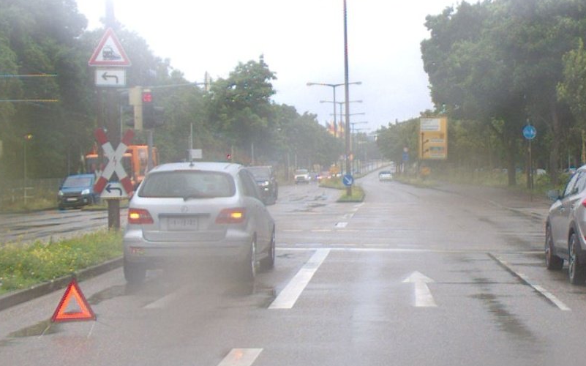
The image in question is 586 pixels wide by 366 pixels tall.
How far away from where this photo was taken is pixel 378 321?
11837 mm

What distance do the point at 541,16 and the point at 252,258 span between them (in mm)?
46757

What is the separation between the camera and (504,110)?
73.9 m

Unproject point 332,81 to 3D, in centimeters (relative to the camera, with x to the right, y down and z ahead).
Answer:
(194, -470, 5755)

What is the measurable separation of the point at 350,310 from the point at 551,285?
3.67 metres

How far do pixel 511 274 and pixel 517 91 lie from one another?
153ft

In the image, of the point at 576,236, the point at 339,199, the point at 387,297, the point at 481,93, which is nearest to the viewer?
the point at 387,297

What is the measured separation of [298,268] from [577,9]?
45580mm

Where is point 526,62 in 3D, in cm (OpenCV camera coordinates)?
(1237, -609, 6180)

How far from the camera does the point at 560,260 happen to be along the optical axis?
610 inches

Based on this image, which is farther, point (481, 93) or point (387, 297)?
point (481, 93)

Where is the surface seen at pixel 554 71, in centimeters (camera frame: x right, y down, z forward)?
(1373, -560, 6091)

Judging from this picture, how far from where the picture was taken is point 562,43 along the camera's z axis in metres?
60.3

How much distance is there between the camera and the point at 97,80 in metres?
24.5

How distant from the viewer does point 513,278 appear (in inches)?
662

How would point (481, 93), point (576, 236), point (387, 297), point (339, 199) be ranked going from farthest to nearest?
1. point (481, 93)
2. point (339, 199)
3. point (576, 236)
4. point (387, 297)

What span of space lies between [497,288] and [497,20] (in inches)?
2056

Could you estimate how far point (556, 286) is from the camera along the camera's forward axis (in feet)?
50.9

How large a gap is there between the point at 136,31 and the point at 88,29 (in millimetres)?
913

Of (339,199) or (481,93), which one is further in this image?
(481,93)

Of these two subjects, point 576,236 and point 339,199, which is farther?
point 339,199

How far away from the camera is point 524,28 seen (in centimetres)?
6236

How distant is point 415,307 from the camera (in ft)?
42.1
